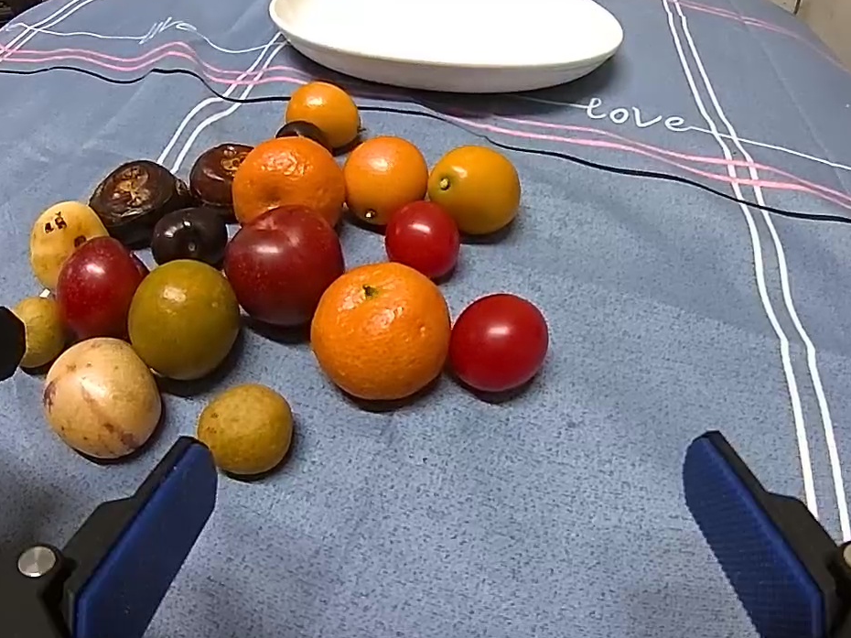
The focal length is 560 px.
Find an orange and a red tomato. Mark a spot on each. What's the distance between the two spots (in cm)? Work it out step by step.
Orange: pixel (380, 323), depth ≈ 16.2 cm
Red tomato: pixel (497, 340), depth ≈ 17.1 cm
Offset in the image plane ≈ 3.5 cm
Depth offset = 17.1 - 16.2 = 0.9 cm
Distance = √(offset in the image plane² + depth offset²) = √(3.5² + 0.9²) = 3.6 cm
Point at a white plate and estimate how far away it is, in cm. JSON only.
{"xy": [425, 26], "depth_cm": 40.5}
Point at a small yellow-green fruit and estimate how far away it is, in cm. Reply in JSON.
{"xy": [242, 427], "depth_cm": 14.3}
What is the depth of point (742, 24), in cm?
48.2
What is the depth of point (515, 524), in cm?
15.0
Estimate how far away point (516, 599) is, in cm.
13.3
